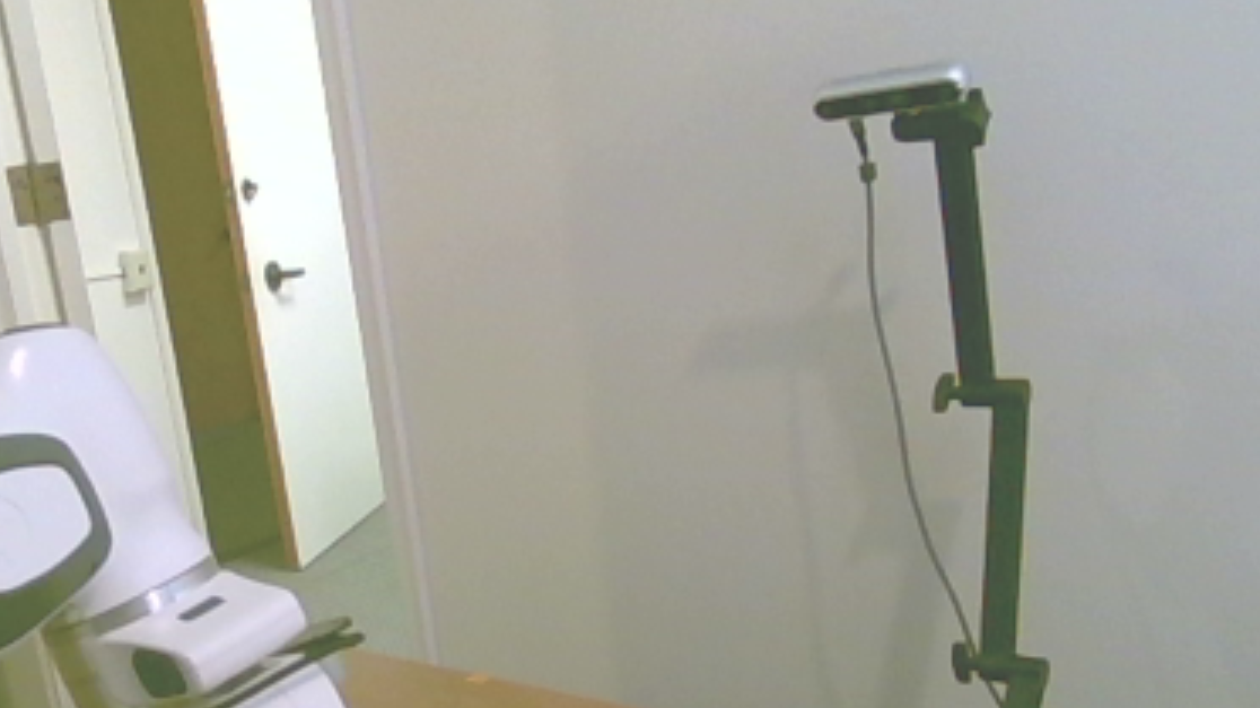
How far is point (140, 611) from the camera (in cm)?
59.1
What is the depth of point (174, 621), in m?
0.59
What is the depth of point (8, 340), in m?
0.58
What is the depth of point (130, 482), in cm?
59.4
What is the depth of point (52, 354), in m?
0.58
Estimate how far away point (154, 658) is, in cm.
57.2
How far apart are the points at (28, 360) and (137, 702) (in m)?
0.16
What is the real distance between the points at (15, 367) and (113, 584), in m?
0.10
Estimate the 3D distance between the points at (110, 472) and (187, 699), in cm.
10.6
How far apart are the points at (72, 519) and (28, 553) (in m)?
0.03
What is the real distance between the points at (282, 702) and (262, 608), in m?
0.04
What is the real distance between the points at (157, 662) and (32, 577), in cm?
7.1
